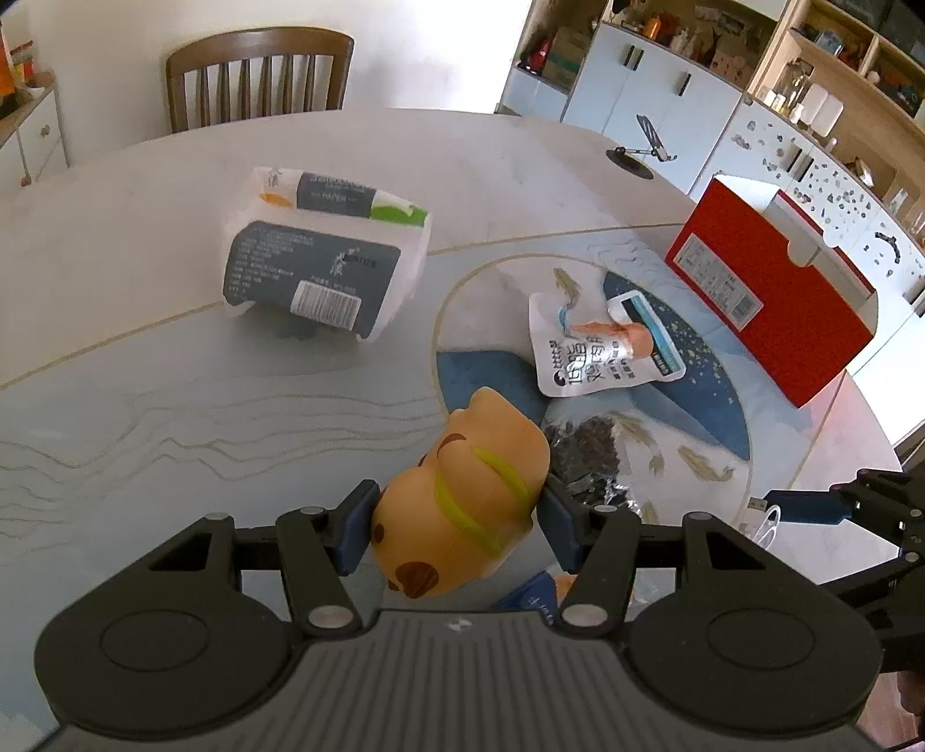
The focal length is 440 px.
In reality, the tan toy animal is 4 cm wide.
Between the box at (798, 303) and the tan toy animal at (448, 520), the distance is 36 cm.
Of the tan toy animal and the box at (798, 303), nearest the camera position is the tan toy animal.
